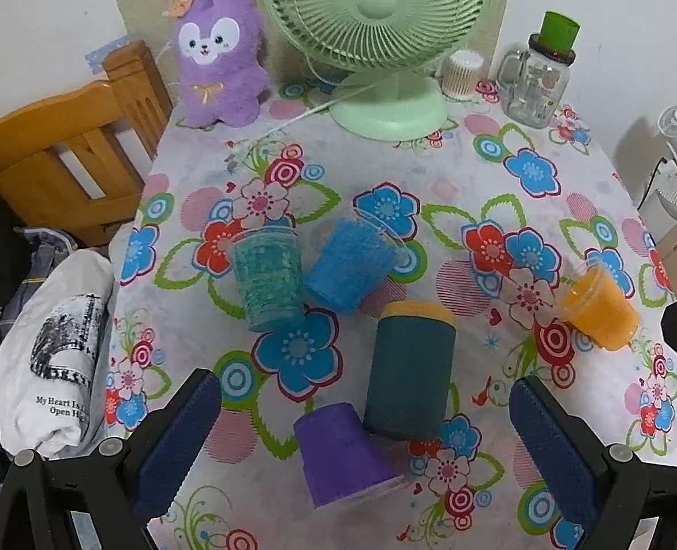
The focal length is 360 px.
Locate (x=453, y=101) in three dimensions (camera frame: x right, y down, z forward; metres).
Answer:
(0.178, -0.273, 0.488)

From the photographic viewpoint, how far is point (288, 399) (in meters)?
0.30

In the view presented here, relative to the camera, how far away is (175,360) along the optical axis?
1.064 feet

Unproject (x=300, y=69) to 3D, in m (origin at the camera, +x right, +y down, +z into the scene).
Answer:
(-0.067, -0.336, 0.511)

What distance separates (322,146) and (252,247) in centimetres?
21.4

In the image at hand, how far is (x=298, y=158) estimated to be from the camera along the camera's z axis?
0.44 meters

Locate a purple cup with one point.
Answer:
(343, 455)

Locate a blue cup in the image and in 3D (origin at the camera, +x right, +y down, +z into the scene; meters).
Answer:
(351, 268), at (0.011, -0.006, 0.300)

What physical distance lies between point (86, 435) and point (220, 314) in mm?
318

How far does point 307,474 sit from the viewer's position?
236 mm

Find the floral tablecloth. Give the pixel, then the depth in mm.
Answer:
(562,193), 399 mm

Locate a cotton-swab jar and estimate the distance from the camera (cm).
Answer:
(462, 74), 44.8 cm

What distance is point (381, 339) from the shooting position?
284 millimetres

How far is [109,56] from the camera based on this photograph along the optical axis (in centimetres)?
37.9

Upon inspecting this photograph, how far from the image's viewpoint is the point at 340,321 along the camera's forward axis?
33.7 cm

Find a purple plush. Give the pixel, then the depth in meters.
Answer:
[221, 54], 0.383 meters

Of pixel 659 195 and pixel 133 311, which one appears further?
pixel 659 195

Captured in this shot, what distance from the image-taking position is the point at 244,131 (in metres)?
0.47

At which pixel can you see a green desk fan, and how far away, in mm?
[380,14], 251 mm

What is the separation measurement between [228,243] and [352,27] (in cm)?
26.1

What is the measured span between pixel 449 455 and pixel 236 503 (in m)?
0.20

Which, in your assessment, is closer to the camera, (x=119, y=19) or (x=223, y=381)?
(x=223, y=381)
